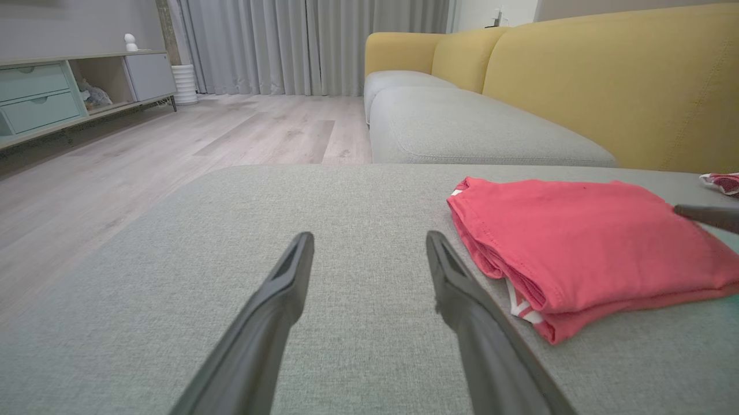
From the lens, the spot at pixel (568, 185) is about 27.3cm away.
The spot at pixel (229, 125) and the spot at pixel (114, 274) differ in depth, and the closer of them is the spot at pixel (114, 274).
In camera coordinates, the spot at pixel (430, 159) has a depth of 62.0cm.
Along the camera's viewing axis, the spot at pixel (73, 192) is 113.2cm out.
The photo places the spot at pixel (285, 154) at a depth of 159.2cm.
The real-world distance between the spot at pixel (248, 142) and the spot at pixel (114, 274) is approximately 169.6cm.
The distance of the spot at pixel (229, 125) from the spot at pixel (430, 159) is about 199.6cm.
